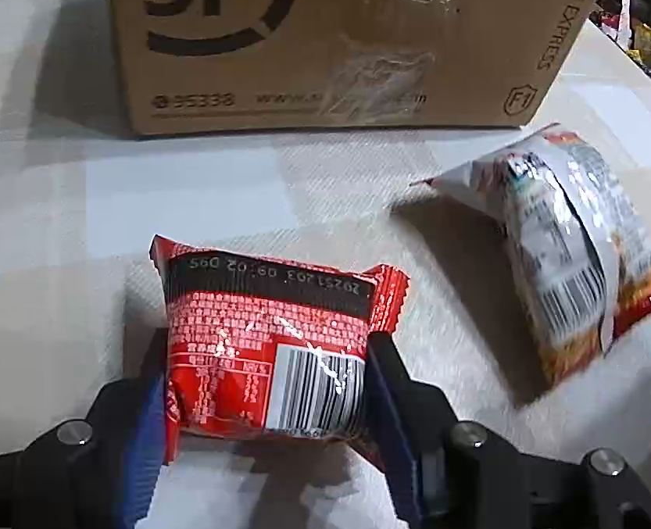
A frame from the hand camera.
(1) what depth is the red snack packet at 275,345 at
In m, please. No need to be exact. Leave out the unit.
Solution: 0.11
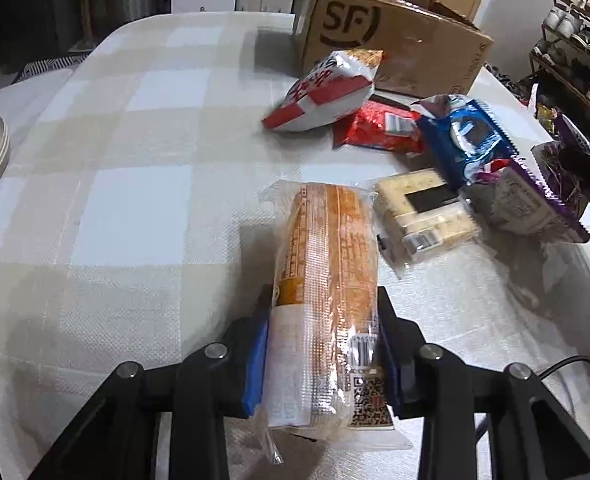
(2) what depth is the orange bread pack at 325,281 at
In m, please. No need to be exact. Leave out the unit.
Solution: 0.10
